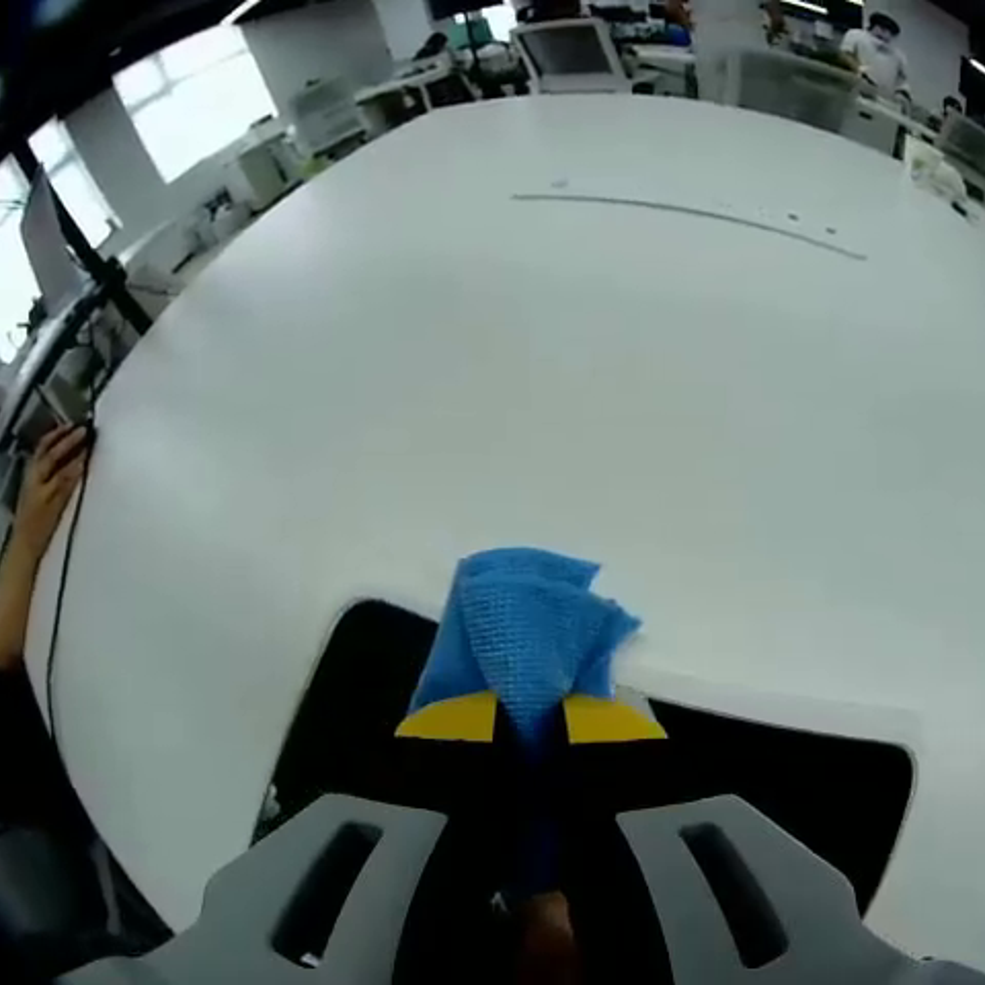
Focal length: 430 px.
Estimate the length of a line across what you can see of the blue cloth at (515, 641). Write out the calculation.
Physical size ~ 4.9 cm
Edges: (445, 617), (610, 674)
Size in the image = sqrt((610 - 445)**2 + (674 - 617)**2) = 175 px
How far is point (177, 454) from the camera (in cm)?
23.1
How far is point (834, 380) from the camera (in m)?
0.165
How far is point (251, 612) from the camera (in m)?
0.165
